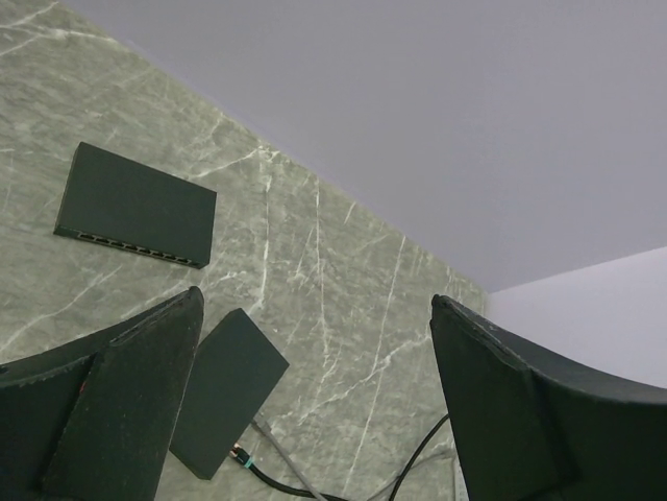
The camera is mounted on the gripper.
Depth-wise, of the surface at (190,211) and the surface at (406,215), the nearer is the surface at (190,211).
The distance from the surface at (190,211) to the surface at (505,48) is 17.0 inches.
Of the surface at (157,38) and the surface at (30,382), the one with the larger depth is the surface at (157,38).
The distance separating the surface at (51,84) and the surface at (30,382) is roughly 20.0 inches.
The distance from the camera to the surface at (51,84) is 17.7 inches.
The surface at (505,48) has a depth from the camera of 19.5 inches.
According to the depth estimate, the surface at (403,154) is 26.1 inches from the camera.
